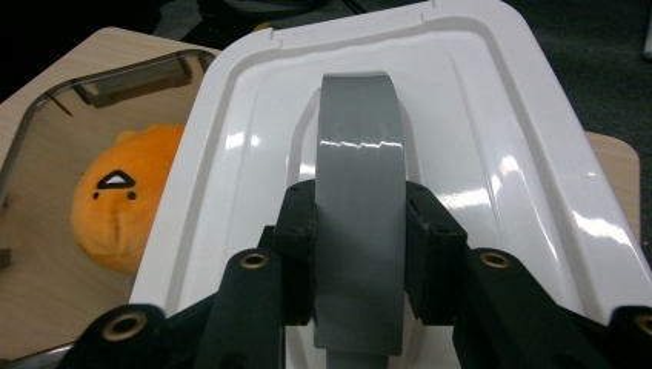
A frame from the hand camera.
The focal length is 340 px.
What depth does the camera see the white lid seen at (525, 171) at? Tell me briefly. Roughly 4.6 inches.
Would the point at (326, 166) be more than 1.6 inches from the camera in this shot? Yep.
Determine whether the point at (348, 214) is positioned at a distance of less than 7 inches from the camera. Yep.
The point at (557, 37) closer than the point at (37, 285)? Nope.
What's the z-distance of the point at (631, 211) from the camera? Tell me briefly. Roughly 11.7 inches from the viewpoint.
What depth would a depth sensor at the camera report for the point at (535, 254)? Tell me briefly. Maybe 3.8 inches.
From this vantage point, how far off is the point at (578, 171)? Tell me briefly. Depth: 4.1 inches.
